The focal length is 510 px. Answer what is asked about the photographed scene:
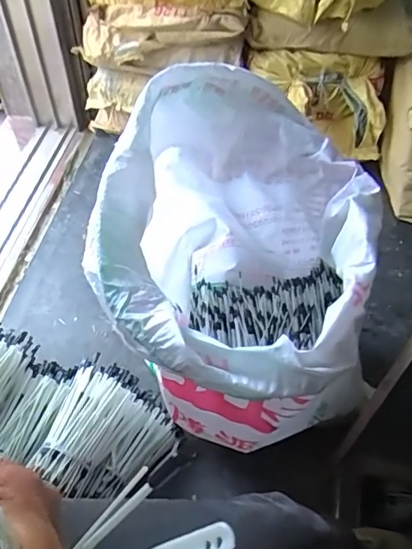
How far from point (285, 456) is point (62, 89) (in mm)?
1377

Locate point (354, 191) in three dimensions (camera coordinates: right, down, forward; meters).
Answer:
(0.192, -0.108, 0.672)

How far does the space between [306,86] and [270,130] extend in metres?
0.84

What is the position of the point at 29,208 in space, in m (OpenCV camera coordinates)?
(-0.547, -0.203, 1.595)

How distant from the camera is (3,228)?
1.89 m

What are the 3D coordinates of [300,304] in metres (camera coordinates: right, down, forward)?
(0.198, 0.064, 1.073)

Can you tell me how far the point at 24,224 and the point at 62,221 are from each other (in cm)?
13.8

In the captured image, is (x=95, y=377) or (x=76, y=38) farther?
(x=76, y=38)

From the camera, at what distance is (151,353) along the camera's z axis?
540mm

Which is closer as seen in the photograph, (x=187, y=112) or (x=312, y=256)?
(x=187, y=112)

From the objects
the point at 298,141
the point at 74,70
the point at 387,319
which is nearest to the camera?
the point at 298,141

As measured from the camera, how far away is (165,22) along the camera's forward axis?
56.96 inches

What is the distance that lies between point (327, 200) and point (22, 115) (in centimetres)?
136.8

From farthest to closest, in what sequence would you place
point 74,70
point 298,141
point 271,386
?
1. point 74,70
2. point 298,141
3. point 271,386

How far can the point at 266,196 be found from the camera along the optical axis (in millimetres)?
872

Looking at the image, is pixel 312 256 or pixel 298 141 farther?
pixel 312 256

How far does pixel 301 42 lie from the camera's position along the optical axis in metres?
1.41

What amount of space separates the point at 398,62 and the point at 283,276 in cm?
71.0

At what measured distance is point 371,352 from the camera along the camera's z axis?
1.25 m

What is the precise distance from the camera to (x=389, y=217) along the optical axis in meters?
1.50

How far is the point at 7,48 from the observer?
1649mm

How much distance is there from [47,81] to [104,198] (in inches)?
51.40

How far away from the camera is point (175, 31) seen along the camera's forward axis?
1416 mm
